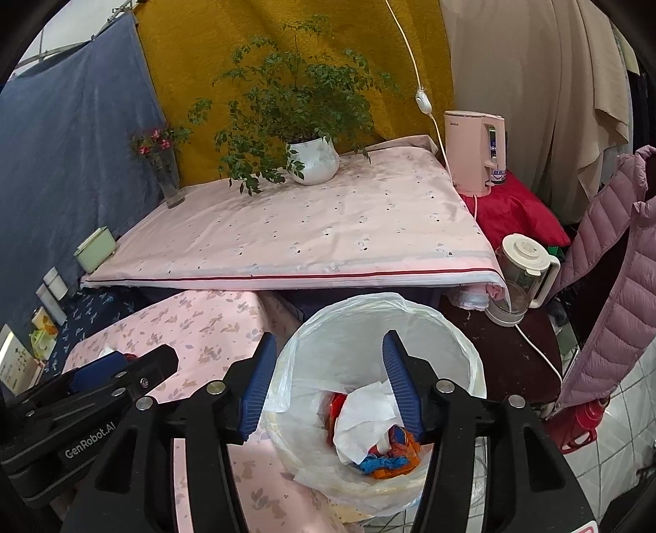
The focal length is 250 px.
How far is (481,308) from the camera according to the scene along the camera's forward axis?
365 millimetres

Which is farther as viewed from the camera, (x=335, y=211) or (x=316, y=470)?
(x=335, y=211)

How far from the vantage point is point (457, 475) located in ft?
0.137

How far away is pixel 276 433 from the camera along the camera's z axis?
22.6 centimetres

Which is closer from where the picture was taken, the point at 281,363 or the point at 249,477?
the point at 249,477

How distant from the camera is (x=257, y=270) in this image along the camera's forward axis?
0.434 meters

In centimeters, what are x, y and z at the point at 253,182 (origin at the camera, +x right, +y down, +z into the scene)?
(-20.8, -25.6, 64.4)

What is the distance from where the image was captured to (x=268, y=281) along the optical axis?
0.428m

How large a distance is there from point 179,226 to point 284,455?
2.590 ft

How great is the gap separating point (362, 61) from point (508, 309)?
28.88 inches

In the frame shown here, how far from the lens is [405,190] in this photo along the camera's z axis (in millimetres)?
584

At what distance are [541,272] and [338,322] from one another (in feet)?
1.550

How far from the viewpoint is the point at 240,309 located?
0.419 m

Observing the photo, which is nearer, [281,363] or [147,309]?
[281,363]

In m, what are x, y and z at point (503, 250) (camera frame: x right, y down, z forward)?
(0.403, -0.059, 0.490)

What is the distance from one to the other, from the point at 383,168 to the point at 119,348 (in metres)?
0.862

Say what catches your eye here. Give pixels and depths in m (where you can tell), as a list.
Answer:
- white plastic bag [410,324]: 0.333 m
- pink kettle [476,152]: 0.540 m
- blue crumpled strip [379,463]: 0.299 m
- mauve puffer jacket [631,305]
- blender jug [521,279]: 0.466 m

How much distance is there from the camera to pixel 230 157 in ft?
1.883
